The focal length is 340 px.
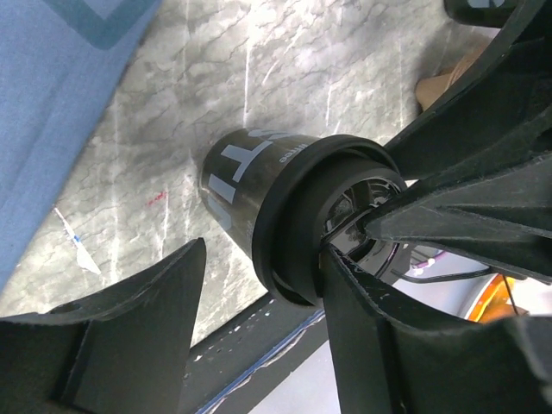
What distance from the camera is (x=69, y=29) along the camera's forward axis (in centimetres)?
14.4

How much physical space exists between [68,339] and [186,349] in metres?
0.076

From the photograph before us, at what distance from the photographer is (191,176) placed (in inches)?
8.31

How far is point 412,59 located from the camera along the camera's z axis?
303 mm

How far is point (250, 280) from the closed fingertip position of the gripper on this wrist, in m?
0.137

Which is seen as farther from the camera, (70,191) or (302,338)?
(302,338)

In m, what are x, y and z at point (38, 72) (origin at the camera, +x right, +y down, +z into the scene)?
(-0.101, -0.058, 0.142)

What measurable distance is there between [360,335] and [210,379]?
0.829 feet

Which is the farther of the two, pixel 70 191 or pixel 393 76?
pixel 393 76

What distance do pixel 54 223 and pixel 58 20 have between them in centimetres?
9.5

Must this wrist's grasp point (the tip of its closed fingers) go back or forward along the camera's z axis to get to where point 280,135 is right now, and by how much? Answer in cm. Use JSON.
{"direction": "forward", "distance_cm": 2.7}

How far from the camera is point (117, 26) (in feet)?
0.503

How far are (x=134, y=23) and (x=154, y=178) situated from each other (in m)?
0.080

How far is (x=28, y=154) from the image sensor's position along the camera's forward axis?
14.8cm

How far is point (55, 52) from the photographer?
0.471 ft

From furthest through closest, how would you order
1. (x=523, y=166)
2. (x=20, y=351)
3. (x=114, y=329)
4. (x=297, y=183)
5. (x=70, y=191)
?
(x=70, y=191), (x=297, y=183), (x=523, y=166), (x=114, y=329), (x=20, y=351)

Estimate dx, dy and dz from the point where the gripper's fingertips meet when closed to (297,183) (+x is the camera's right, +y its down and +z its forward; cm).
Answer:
(1.5, -2.8, -1.3)

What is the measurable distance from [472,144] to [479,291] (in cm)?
62.1

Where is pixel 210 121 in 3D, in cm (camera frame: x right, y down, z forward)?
(-3.9, -5.3, 20.5)

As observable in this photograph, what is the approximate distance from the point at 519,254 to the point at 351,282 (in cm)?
8.5

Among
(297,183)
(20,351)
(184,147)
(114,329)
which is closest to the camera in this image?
(20,351)

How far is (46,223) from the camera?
6.69 inches

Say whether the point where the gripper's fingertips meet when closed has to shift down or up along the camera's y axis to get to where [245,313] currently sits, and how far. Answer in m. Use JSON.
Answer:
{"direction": "down", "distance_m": 0.072}

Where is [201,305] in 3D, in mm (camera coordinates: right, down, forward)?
(-56, 73, 256)

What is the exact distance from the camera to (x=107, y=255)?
0.642 feet

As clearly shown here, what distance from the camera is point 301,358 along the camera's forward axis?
0.366 meters

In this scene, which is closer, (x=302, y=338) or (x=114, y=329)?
(x=114, y=329)
